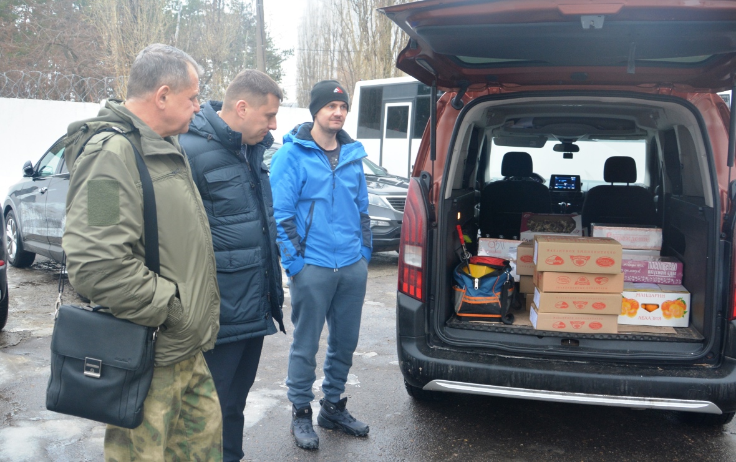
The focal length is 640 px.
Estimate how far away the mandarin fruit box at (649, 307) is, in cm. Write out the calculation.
Opposite edges: (622, 303), (689, 307)
Real span ~ 36.6 cm
Span in the image = sqrt((689 - 622)**2 + (307 - 303)**2) = 67 px
Distance from the camera = focal length * real span / span in the image = 640 * 36.6 / 67 = 349.6 cm
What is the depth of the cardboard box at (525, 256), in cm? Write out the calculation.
Opposite edges: (526, 241), (524, 275)
Real span ~ 20.4 cm
Span in the image = sqrt((526 - 524)**2 + (275 - 241)**2) = 34 px
Distance from the camera = focal length * real span / span in the image = 640 * 20.4 / 34 = 384.0 cm
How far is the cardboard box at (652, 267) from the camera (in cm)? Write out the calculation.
Opposite edges: (621, 265), (682, 269)
Real span ~ 34.9 cm
Span in the image = sqrt((682 - 621)**2 + (269 - 265)**2) = 61 px
Distance from the camera = focal length * real span / span in the image = 640 * 34.9 / 61 = 366.2 cm
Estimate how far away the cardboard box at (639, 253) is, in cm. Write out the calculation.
Opposite edges: (622, 253), (660, 255)
Real span ~ 22.9 cm
Span in the image = sqrt((660 - 622)**2 + (255 - 253)**2) = 38 px
Distance from the camera = focal length * real span / span in the image = 640 * 22.9 / 38 = 385.7 cm
